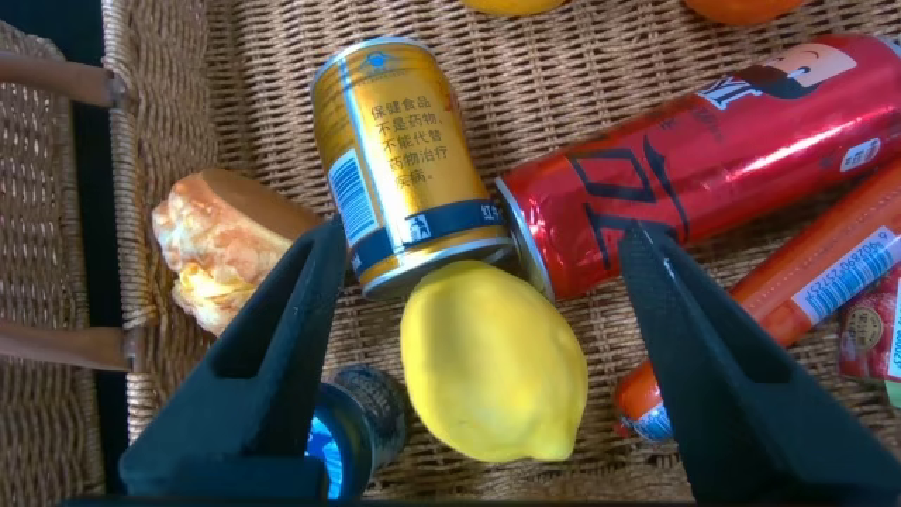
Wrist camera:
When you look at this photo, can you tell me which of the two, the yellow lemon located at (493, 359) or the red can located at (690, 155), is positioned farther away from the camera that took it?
The red can is deeper.
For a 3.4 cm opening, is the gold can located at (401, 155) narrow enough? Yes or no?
no
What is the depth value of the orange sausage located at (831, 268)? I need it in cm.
I'd estimate 17.1 cm.
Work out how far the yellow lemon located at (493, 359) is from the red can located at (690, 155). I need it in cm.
About 10.7 cm apart.
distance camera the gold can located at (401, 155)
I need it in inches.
Approximately 6.9 in.
